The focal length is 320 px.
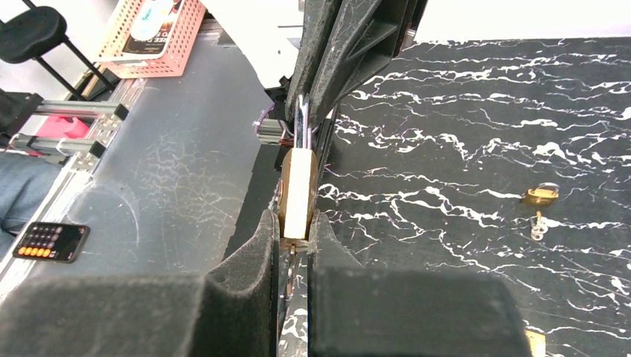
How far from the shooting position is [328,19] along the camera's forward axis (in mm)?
160

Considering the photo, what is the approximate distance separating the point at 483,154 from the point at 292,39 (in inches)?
20.16

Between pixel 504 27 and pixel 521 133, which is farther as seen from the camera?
pixel 504 27

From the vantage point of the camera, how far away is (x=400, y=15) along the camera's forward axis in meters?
0.180

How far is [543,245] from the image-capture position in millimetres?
439

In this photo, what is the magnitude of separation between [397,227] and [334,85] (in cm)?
36.5

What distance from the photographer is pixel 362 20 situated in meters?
0.153

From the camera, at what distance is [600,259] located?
41.7 cm

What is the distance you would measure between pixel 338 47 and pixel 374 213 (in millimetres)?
383

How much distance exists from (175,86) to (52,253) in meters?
0.435

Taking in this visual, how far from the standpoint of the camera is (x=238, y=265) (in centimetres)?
8.5

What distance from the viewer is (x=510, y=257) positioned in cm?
44.1

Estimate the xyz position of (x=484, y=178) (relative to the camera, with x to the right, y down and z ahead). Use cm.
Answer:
(26.4, -0.6, 50.3)

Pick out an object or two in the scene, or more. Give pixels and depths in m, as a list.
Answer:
- key (537, 228): 0.450 m

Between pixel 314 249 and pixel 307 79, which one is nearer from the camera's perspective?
pixel 314 249

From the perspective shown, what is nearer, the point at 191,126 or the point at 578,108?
the point at 578,108

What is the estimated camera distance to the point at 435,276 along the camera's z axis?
34mm

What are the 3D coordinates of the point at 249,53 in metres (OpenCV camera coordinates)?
(-0.096, -0.185, 0.464)
